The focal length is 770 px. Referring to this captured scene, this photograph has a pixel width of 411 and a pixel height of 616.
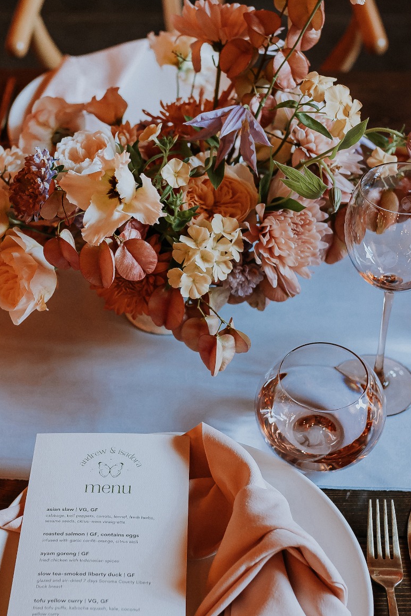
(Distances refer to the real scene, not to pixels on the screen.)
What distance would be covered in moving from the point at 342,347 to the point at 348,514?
6.2 inches

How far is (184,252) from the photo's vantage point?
0.69 m

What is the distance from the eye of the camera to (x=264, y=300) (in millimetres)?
781

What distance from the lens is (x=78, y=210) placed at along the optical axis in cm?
71

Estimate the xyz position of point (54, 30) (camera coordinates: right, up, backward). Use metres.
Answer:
(-0.56, 1.01, -2.86)

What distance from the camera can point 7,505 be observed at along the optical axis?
0.72m

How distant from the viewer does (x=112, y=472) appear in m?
0.68

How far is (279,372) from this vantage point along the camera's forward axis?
72cm

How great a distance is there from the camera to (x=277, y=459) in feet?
2.38

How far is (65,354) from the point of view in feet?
2.84

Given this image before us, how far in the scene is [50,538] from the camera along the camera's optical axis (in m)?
0.63

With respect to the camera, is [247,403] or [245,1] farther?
[245,1]

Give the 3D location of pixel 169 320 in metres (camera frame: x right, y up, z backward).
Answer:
(-0.03, -0.01, -0.72)

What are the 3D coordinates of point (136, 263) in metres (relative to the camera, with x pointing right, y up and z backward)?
(-0.06, 0.04, -0.67)

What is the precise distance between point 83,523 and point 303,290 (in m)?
0.43

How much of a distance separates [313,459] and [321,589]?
0.51ft

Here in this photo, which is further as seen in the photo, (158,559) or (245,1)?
(245,1)

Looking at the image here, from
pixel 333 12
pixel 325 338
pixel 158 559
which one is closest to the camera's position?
pixel 158 559

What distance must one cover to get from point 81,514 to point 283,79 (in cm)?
46

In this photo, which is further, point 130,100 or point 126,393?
point 130,100

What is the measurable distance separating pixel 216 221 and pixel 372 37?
794mm

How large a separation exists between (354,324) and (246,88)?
0.31 meters

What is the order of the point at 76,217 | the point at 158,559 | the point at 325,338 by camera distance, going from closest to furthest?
1. the point at 158,559
2. the point at 76,217
3. the point at 325,338
